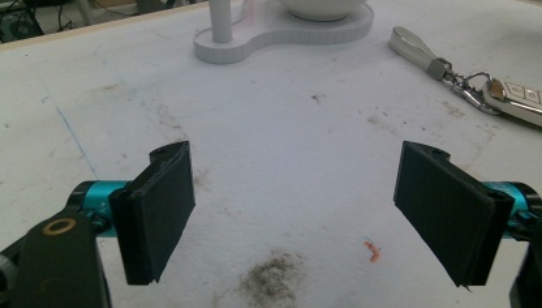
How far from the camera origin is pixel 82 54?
283mm

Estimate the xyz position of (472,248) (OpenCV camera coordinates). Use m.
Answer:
(0.051, 0.024, 0.071)

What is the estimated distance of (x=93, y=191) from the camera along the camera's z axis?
7.8 centimetres

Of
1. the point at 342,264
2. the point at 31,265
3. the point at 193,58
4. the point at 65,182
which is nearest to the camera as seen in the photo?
the point at 31,265

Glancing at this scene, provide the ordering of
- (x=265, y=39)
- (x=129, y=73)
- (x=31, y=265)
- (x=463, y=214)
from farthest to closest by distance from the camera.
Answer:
(x=265, y=39) > (x=129, y=73) > (x=463, y=214) > (x=31, y=265)

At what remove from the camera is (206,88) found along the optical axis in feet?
0.81

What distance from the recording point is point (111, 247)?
0.13 metres

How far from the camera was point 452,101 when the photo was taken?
24.9 centimetres

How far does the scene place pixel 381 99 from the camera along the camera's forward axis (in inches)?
9.69

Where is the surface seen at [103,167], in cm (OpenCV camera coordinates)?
(-10.7, 0.9, 18.0)

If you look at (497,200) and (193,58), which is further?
(193,58)

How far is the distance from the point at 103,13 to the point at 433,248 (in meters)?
2.58

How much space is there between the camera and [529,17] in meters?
0.41

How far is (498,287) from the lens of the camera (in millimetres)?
136

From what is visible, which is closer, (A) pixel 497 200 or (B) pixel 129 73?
(A) pixel 497 200

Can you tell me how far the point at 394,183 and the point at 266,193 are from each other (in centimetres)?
8.2

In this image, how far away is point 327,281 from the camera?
13.5cm

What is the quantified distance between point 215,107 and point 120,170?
86 mm

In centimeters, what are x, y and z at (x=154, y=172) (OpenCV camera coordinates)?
(-3.2, 0.5, 7.8)

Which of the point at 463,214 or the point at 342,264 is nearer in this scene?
the point at 463,214

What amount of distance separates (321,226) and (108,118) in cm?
17.5

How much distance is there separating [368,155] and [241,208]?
95 mm

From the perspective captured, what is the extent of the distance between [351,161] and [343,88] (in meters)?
0.09
